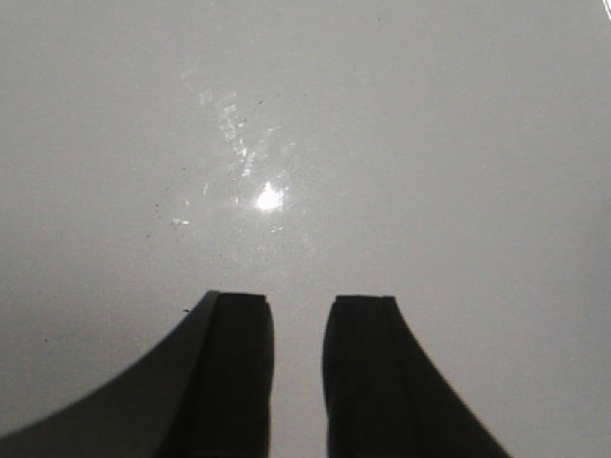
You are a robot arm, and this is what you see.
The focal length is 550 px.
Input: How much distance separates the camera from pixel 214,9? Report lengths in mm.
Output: Roughly 413 mm from the viewpoint.
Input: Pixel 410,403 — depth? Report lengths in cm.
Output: Looks like 8.2 cm.
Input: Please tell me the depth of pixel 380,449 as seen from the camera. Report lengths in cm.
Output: It's about 7.2 cm away.
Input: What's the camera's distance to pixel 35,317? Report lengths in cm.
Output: Looks like 30.4 cm.
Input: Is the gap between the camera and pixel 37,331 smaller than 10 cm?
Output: no
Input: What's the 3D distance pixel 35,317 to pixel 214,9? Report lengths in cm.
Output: 25.2 cm or so.
